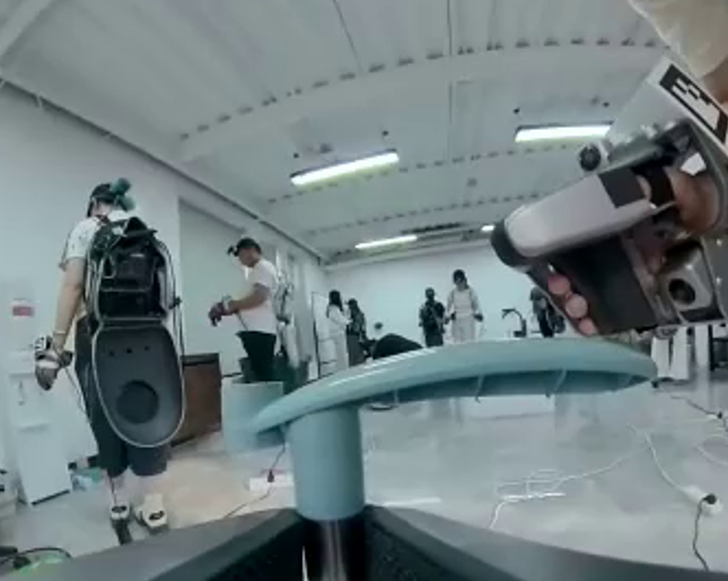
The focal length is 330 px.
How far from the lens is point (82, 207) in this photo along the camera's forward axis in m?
2.245

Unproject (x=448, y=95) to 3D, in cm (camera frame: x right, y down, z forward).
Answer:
(93.4, -216.1, 347.9)

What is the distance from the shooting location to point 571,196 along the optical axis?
158 mm

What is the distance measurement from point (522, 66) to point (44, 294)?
182.60 inches

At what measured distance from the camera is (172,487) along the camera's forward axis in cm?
149.6

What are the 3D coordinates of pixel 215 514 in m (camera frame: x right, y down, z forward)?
(-0.664, 0.993, 1.183)

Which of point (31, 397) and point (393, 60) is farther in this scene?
point (393, 60)

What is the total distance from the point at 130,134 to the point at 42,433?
8.885ft

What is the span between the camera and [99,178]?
2.454 m

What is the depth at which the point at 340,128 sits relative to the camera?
3768mm

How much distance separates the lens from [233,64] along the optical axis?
2.480 metres

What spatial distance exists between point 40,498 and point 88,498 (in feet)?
1.113

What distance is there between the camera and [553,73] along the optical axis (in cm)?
316.1

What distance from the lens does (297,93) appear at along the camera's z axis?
301.7 cm

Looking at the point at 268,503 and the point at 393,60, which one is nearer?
the point at 268,503

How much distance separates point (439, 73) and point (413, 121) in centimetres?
82.3

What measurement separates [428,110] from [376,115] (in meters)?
0.604

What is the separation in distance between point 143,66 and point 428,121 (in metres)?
3.025

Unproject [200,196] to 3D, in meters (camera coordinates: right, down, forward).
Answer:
(-2.041, -1.259, 3.947)

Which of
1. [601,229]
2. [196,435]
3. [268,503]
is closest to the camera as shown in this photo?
[601,229]

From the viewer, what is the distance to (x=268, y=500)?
1284mm

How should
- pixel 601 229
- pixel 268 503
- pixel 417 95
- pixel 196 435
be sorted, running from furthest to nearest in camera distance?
pixel 417 95
pixel 196 435
pixel 268 503
pixel 601 229

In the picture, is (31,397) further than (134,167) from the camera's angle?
No
